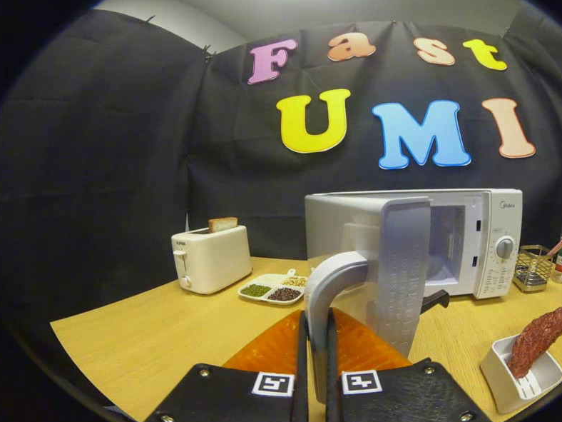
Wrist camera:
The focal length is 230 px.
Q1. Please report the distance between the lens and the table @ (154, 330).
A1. approximately 32.9 centimeters

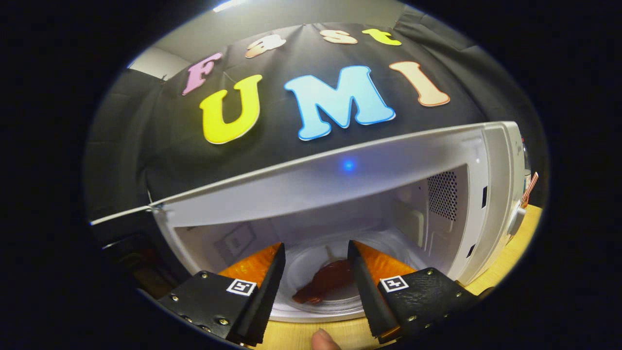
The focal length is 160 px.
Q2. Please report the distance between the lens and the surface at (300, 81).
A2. approximately 48.2 centimeters

